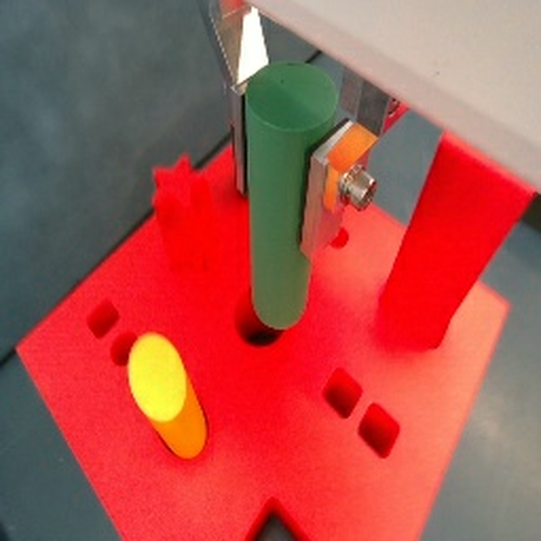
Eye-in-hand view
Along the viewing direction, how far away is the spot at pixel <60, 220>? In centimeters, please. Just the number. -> 28.0
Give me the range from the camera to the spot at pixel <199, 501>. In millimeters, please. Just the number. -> 171
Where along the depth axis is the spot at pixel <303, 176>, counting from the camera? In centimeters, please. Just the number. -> 13.4
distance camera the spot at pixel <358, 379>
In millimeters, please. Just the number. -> 198
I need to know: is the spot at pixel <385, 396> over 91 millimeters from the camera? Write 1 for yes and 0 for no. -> 1
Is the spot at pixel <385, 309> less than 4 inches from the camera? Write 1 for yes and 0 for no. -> 0
